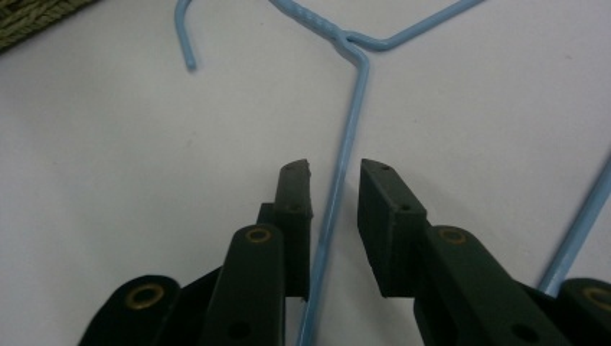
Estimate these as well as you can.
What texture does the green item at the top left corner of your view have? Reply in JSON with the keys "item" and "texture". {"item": "green item at the top left", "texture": "woven"}
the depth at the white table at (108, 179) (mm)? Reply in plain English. The depth is 131 mm.
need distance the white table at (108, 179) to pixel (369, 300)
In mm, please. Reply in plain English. About 116 mm, straight-line.
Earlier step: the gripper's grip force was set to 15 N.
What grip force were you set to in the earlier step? The grip force was set to 15 N.
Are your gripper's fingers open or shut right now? Your gripper's fingers are open, with a gap between them.
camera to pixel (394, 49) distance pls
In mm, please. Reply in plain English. Its depth is about 141 mm.
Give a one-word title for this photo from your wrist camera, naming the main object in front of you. Hanger
